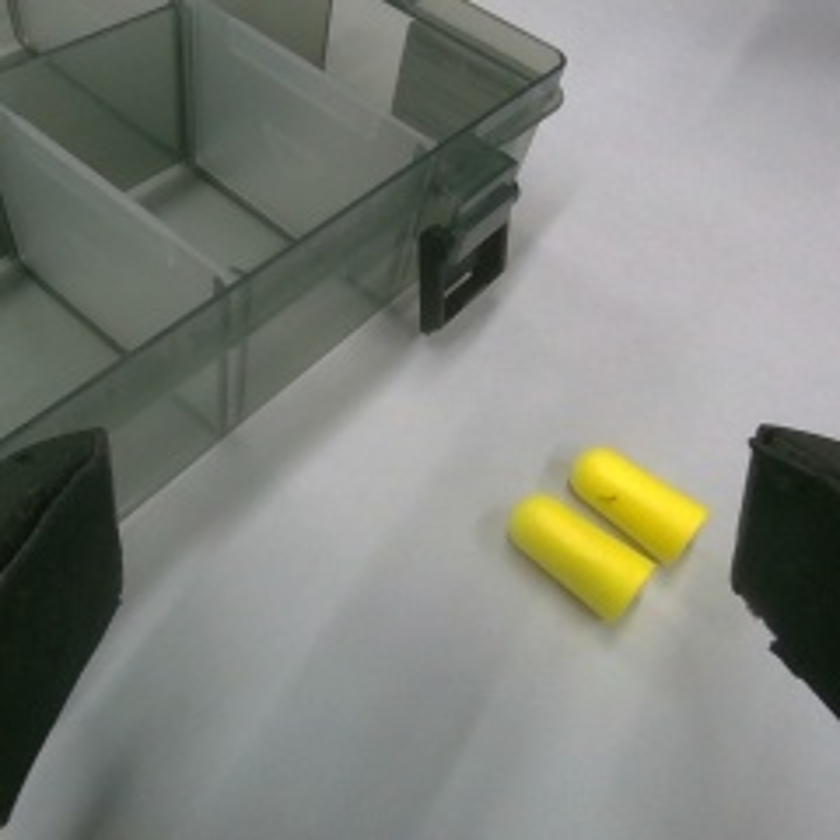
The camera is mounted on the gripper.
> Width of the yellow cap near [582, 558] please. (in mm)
11 mm
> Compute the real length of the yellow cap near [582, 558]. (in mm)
23 mm
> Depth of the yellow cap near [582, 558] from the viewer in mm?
128 mm
